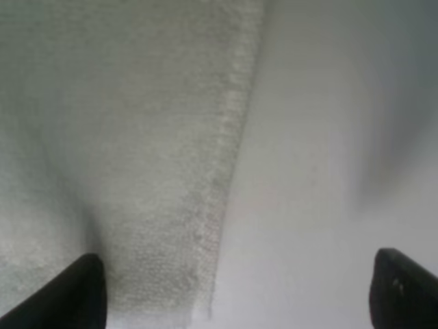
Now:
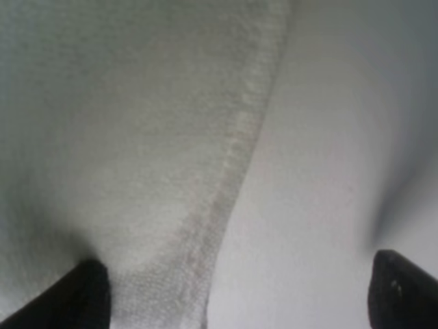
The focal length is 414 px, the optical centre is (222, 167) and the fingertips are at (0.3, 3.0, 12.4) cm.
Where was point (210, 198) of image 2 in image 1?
[208, 176]
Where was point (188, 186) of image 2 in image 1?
[186, 163]
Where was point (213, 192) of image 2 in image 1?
[211, 169]
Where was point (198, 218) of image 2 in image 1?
[198, 196]
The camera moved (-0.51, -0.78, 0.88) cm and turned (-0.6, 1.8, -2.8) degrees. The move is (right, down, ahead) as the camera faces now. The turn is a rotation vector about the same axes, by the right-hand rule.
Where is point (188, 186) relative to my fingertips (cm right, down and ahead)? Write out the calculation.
Match in image 1: (186, 163)
Lens distortion: small
Corrected for the turn = (186, 163) rotated by (0.6, -1.8, 2.8) degrees = (173, 157)
Parallax in y = 157 - 186 = -29 px
Pixels from centre = 157 - 167 = -10 px
Depth = (focal length * move down - pixels from centre * move ahead) / parallax = (414 * (-0.78) - (-10) * 0.88) / (-29) = (-322.92 - (-8.8)) / (-29) = -314.12 / (-29) = 10.8 cm
Right of the camera = (x - centre x) * depth / focal length = (188 - 222) * 10.8 / 414 = -0.9 cm
Down from the camera = (y - centre y) * depth / focal length = (186 - 167) * 10.8 / 414 = 0.5 cm
Offset = (right, down, depth) - fingertips = (-0.9, 0.5, 10.8) - (0.3, 3.0, 12.4) = (-1.2, -2.5, -1.6) cm
Between the fingers? no
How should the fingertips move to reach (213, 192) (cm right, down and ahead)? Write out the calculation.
Match in image 1: (211, 169)
Lens distortion: small
Corrected for the turn = (211, 169) rotated by (0.6, -1.8, 2.8) degrees = (198, 164)
Parallax in y = 164 - 192 = -28 px
Pixels from centre = 164 - 167 = -3 px
Depth = (focal length * move down - pixels from centre * move ahead) / parallax = (414 * (-0.78) - (-3) * 0.88) / (-28) = (-322.92 - (-2.64)) / (-28) = -320.28 / (-28) = 11.4 cm
Right of the camera = (x - centre x) * depth / focal length = (213 - 222) * 11.4 / 414 = -0.2 cm
Down from the camera = (y - centre y) * depth / focal length = (192 - 167) * 11.4 / 414 = 0.7 cm
Offset = (right, down, depth) - fingertips = (-0.2, 0.7, 11.4) - (0.3, 3.0, 12.4) = (-0.5, -2.3, -1.0) cm
Between the fingers? no
